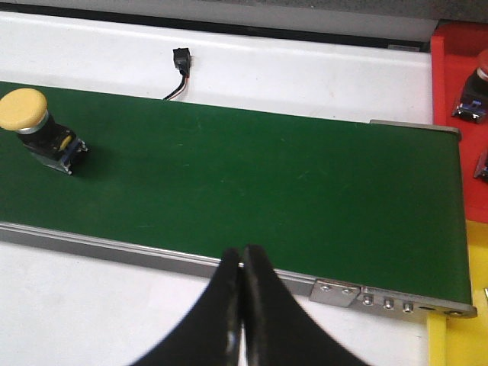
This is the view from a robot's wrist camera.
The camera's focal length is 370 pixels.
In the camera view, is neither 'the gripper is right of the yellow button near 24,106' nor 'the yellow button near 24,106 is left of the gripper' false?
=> Yes
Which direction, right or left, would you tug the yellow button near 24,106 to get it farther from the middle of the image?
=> Left
